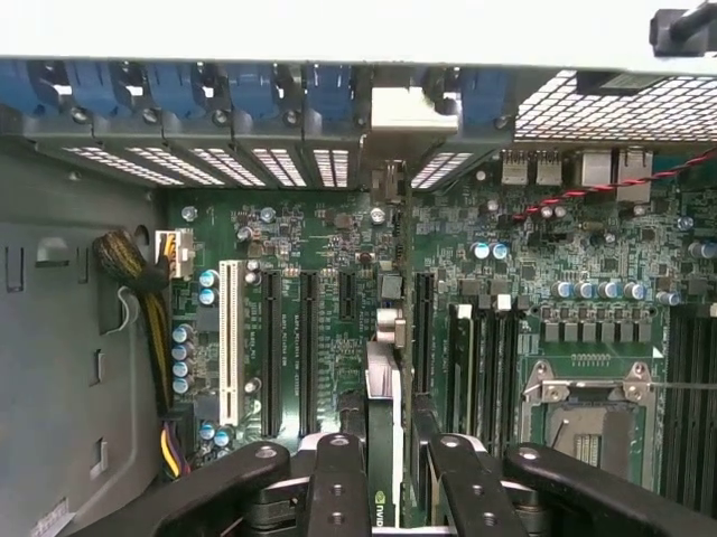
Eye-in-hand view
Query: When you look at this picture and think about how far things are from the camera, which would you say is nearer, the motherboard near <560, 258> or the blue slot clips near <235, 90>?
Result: The blue slot clips
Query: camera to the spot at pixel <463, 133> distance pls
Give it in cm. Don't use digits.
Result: Thirteen centimetres
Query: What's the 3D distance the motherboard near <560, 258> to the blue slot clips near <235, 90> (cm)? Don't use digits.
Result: Nineteen centimetres
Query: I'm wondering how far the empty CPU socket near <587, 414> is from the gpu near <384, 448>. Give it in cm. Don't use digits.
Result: Sixteen centimetres
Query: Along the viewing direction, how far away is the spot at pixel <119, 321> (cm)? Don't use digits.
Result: Twenty centimetres
